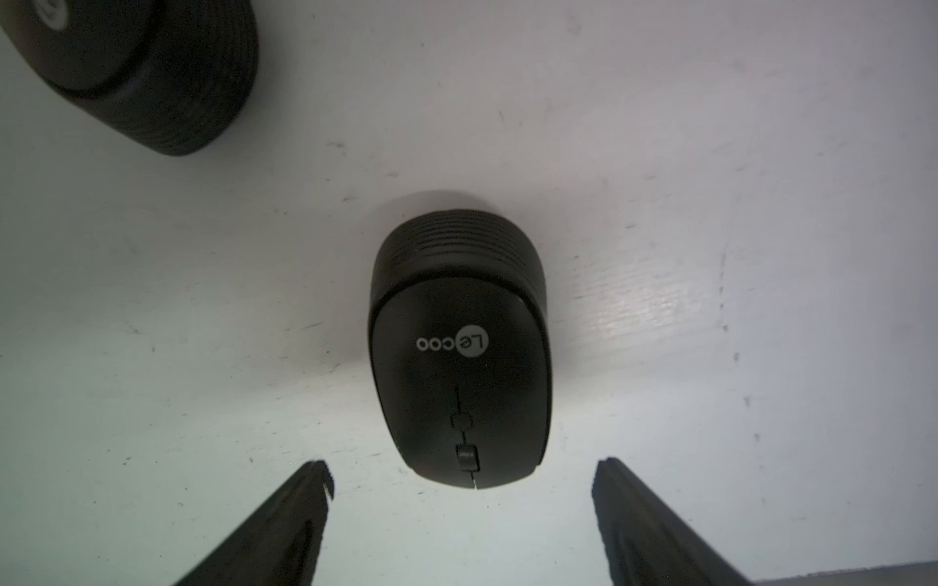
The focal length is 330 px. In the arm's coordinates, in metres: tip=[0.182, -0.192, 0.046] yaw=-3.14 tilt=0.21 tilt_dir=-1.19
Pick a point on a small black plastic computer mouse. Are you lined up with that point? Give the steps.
Small black plastic computer mouse: pixel (457, 320)
Going straight down, the gripper lands at: (466, 449)
Offset right in the picture ≈ -0.002 m
Offset up in the picture ≈ 0.042 m
Picture right, in the arm's axes = (cos(yaw), sin(yaw)) = (cos(-3.14), sin(-3.14)) = (-1.000, -0.002)
Picture up, in the arm's axes = (-sin(yaw), cos(yaw)) = (0.002, -1.000)
Move = offset right × picture right + offset up × picture up = -0.002 × (-1.000, -0.002) + 0.042 × (0.002, -1.000) = (0.002, -0.042) m
Goal = tip + move = (0.182, -0.192) + (0.002, -0.042) = (0.184, -0.234) m
Distance to move = √(0.002² + (-0.042)²) = 0.042 m
Lined up (within 0.02 m)? 0.042 ≥ 0.02, so no
